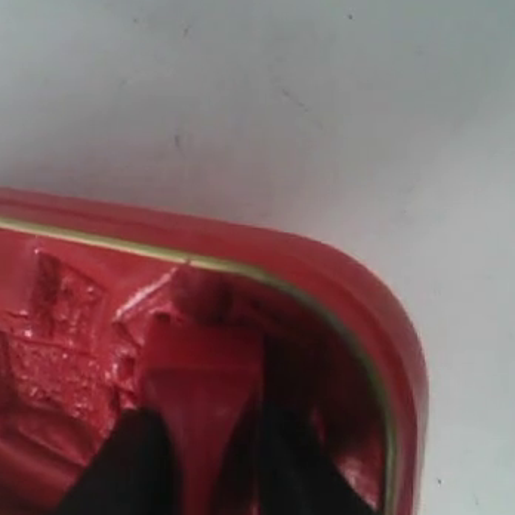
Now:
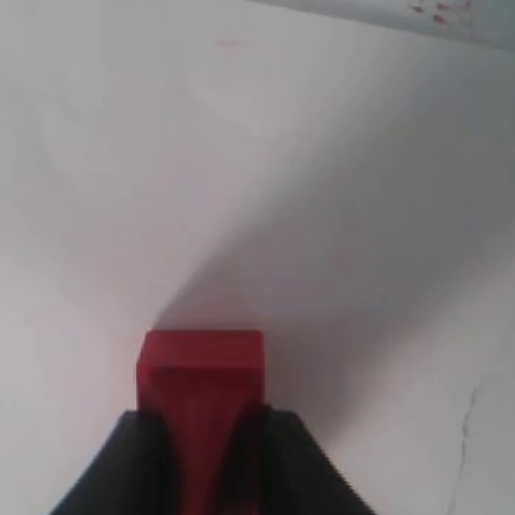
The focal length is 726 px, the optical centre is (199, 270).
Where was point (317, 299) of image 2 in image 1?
out of view
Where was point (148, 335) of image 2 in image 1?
out of view
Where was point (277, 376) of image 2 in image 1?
out of view
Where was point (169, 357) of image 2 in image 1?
moved
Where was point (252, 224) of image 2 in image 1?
out of view
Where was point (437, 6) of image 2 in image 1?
out of view
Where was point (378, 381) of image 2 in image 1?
out of view
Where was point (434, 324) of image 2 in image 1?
out of view
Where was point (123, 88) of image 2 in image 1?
out of view
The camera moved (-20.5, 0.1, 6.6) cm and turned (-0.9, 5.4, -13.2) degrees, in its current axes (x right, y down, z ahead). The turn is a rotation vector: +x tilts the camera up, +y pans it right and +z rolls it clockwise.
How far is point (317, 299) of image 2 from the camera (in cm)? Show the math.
In image 1: out of view, so can't triangulate
Depth by eye ≈ 13.1 cm
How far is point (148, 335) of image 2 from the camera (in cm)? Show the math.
In image 1: out of view, so can't triangulate
Depth by eye ≈ 13.0 cm
